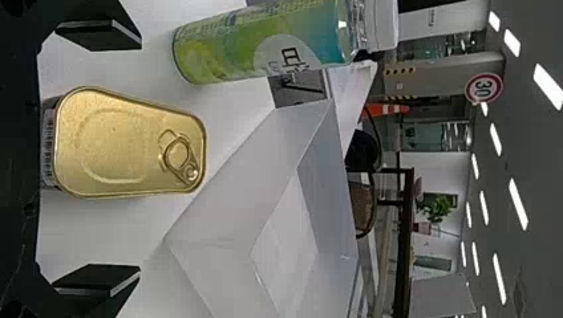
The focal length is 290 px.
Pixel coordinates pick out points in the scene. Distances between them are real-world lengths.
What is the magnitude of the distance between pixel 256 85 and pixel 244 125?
0.206ft

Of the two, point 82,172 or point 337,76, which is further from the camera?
point 337,76

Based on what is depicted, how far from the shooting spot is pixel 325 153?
0.45 m

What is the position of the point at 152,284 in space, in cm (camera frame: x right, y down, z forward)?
(-10.5, 10.2, 23.0)

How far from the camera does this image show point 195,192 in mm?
276

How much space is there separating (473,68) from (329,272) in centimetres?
745.3

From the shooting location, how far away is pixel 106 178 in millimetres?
149

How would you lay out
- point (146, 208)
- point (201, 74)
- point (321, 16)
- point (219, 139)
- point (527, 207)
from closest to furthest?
1. point (321, 16)
2. point (146, 208)
3. point (201, 74)
4. point (219, 139)
5. point (527, 207)

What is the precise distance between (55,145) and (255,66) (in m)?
0.14

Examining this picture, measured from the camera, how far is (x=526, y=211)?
4.62 meters

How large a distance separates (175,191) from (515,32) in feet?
23.54

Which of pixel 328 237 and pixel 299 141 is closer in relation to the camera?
pixel 299 141

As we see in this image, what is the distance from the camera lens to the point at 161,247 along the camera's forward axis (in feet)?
0.78

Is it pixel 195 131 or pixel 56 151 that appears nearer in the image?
pixel 56 151

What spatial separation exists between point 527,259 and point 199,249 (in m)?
5.87

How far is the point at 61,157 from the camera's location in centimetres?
13.0

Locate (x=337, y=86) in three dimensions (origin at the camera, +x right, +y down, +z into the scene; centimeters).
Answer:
(21.4, -27.3, 109.7)

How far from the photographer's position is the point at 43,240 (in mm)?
162

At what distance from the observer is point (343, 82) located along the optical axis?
45.69 inches

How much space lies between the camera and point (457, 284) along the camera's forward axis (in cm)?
121.1

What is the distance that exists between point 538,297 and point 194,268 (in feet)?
18.14

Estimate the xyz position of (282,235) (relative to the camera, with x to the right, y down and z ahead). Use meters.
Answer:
(0.000, 0.119, 0.441)

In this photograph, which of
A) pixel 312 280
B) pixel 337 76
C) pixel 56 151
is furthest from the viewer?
pixel 337 76
